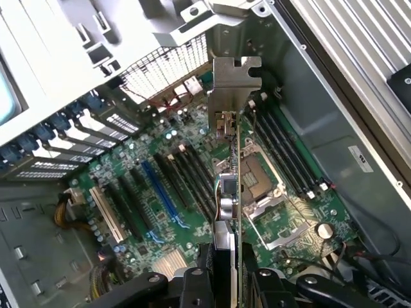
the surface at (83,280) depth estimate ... 30 cm
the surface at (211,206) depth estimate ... 35 cm
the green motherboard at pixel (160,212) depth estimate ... 36 cm
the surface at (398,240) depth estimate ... 26 cm
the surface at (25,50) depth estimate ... 42 cm
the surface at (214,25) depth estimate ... 24 cm
